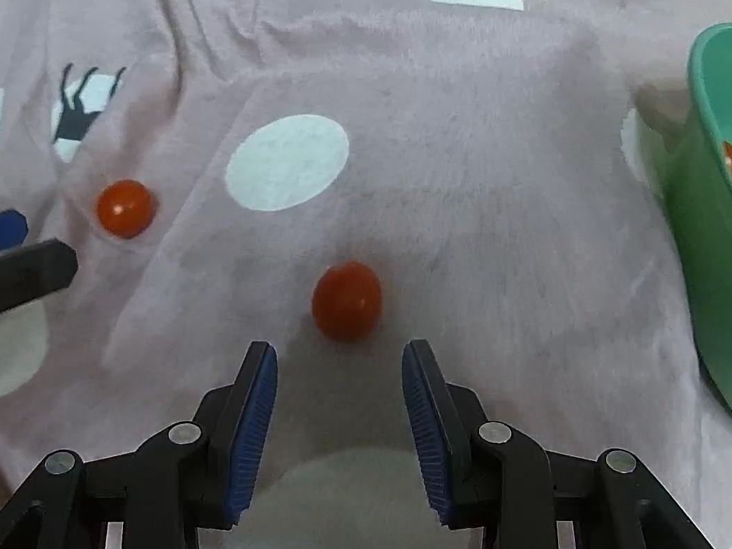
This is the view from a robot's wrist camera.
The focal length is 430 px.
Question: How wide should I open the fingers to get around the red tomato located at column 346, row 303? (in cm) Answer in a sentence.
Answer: The physical width of the red tomato located at column 346, row 303 comes out to 2.5 cm.

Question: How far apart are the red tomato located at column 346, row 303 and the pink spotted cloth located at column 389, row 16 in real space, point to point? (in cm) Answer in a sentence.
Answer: Between the red tomato located at column 346, row 303 and the pink spotted cloth located at column 389, row 16, the distance is 18.3 cm.

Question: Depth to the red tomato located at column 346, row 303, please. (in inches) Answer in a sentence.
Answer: The camera is separated from the red tomato located at column 346, row 303 by 5.8 in.

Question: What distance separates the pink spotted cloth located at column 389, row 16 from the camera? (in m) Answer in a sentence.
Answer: The pink spotted cloth located at column 389, row 16 lies at roughly 0.235 m from the camera.

